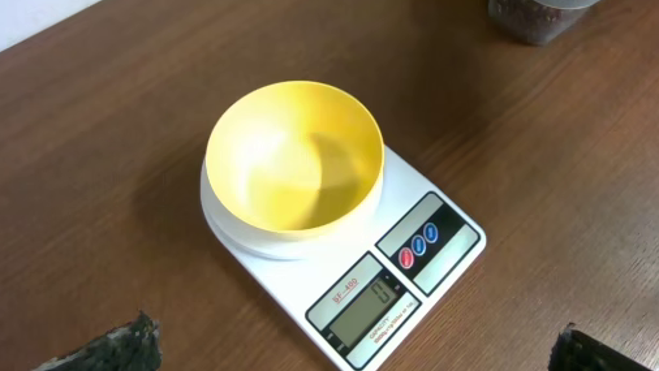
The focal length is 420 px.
The estimated depth of the surface at 133,64 from the camera is 448 millimetres.
The distance between the lens and the surface at 637,323 is 304 millimetres.
Of the surface at 599,129 and the surface at 417,329, the one nearer the lens is the surface at 417,329.
The surface at 638,259 lies at roughly 327 millimetres from the camera.
